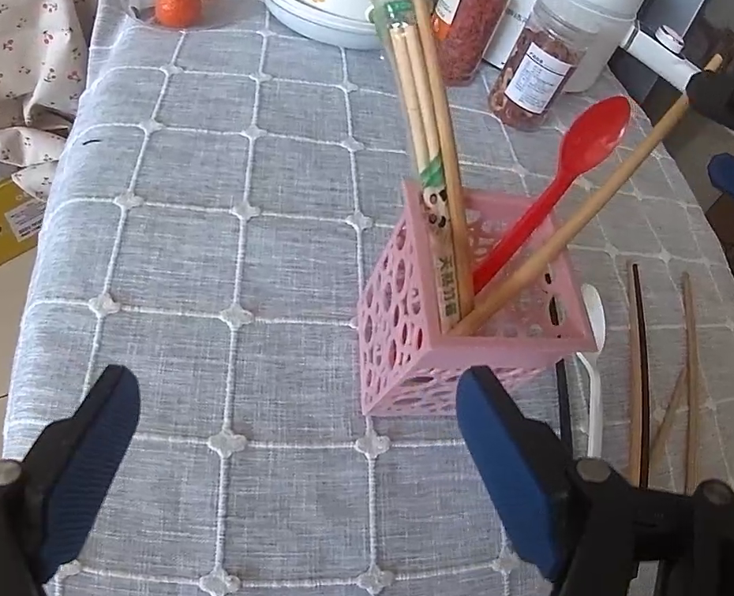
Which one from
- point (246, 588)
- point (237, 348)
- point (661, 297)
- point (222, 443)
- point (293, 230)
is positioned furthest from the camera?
point (661, 297)

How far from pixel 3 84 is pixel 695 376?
72.1 centimetres

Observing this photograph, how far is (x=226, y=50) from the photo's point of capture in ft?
1.178

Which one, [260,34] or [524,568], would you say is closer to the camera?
[524,568]

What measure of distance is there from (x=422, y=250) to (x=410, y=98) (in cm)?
5.8

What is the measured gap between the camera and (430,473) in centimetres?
23.9

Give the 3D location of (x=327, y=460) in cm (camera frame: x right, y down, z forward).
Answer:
(-1.8, 8.0, 22.9)

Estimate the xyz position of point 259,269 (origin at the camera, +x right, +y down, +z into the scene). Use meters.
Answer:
(-0.061, -0.016, 0.270)

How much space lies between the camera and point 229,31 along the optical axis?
0.374 meters

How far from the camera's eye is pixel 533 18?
1.099 feet

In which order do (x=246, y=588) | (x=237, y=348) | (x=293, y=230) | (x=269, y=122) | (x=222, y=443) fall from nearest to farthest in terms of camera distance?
(x=246, y=588) < (x=222, y=443) < (x=237, y=348) < (x=293, y=230) < (x=269, y=122)

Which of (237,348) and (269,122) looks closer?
(237,348)

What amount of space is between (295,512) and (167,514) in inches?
2.33

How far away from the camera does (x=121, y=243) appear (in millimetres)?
251

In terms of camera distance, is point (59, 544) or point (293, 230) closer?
point (59, 544)

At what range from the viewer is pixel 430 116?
0.176 meters

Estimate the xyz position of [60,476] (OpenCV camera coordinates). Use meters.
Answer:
(-0.050, 0.032, 0.066)

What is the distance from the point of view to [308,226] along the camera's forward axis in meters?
0.293

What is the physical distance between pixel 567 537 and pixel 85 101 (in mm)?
405

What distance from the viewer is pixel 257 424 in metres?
0.228

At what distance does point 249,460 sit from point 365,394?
0.067 meters

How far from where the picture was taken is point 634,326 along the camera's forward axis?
0.323 meters

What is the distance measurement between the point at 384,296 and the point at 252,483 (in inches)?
4.29
